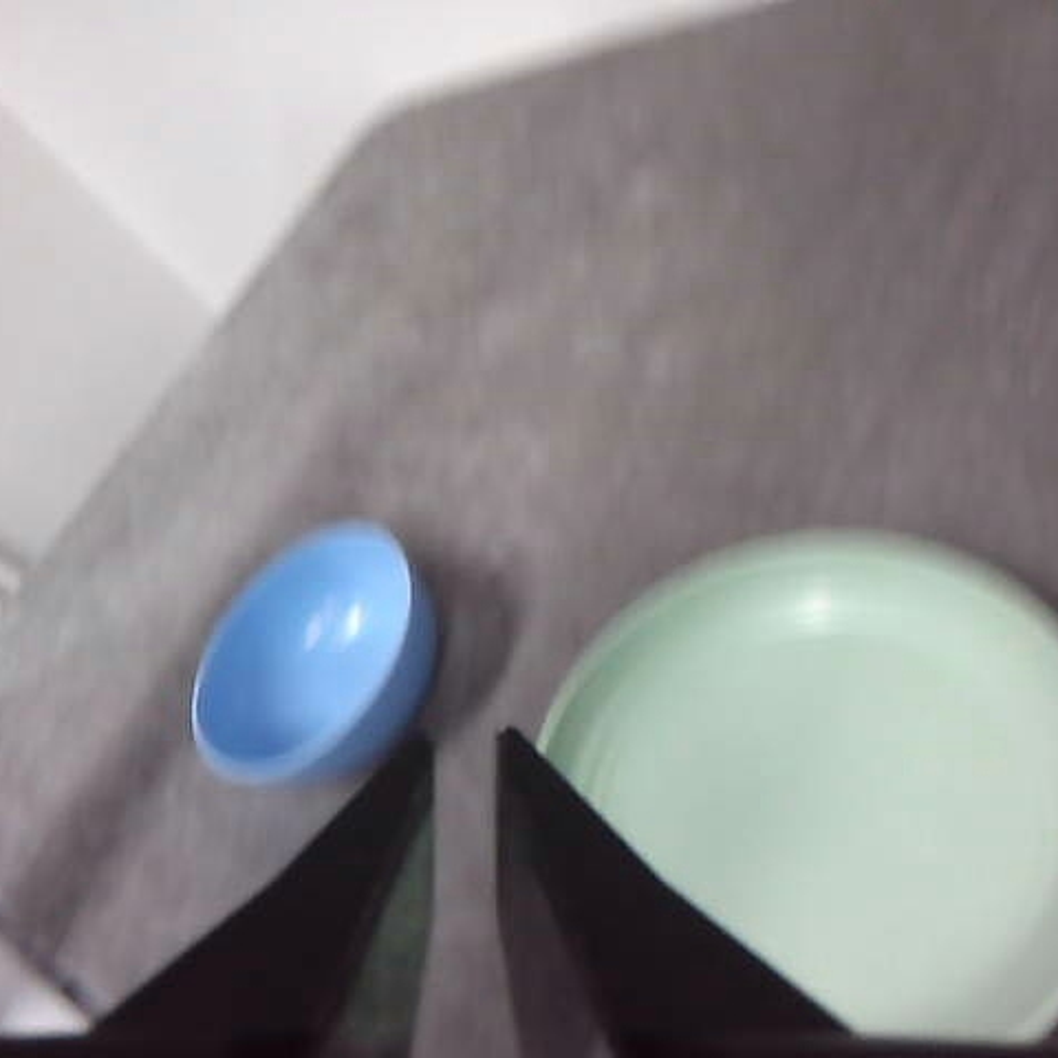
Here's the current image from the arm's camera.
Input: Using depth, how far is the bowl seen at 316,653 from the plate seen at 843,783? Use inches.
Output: 11.3 inches
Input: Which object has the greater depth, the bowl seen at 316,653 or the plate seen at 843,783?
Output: the bowl
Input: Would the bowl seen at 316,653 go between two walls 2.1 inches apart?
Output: no
